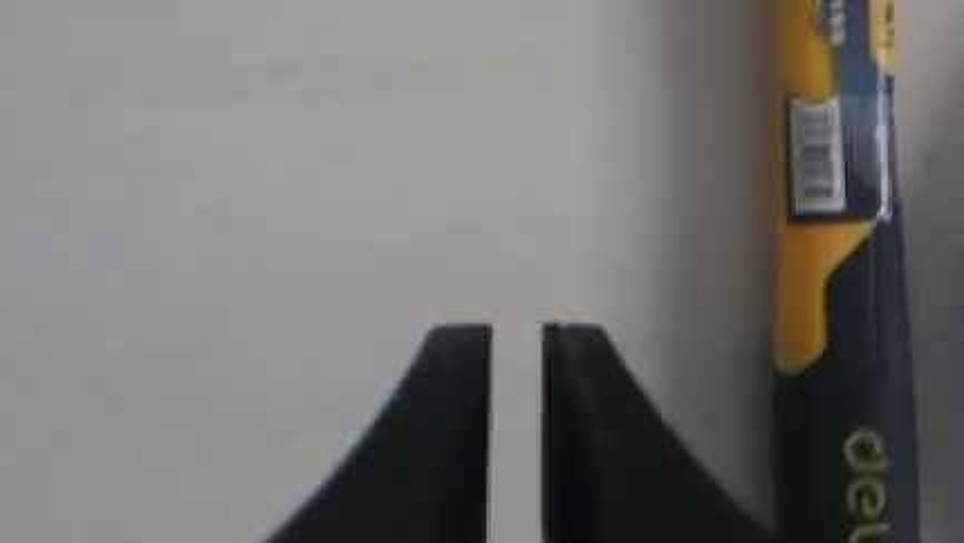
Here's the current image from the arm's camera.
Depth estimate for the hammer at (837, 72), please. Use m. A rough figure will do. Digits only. 0.23
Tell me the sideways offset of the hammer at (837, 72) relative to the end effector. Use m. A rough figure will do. right 0.06
